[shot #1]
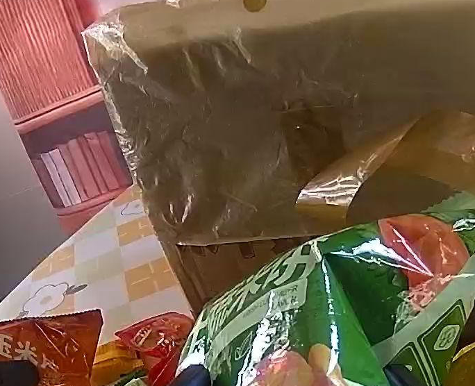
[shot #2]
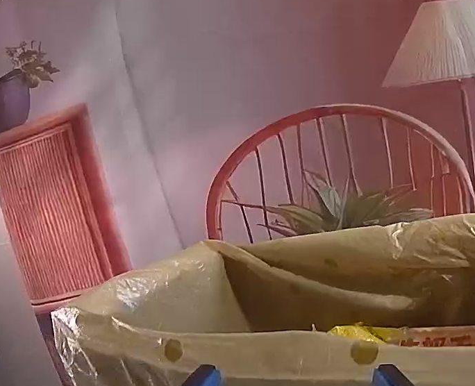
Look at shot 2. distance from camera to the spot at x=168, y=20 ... 684 mm.
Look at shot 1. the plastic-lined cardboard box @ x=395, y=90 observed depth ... 194 mm.
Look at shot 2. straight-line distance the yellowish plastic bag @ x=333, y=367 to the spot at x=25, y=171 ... 674 mm.
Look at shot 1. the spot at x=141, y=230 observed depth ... 536 mm.
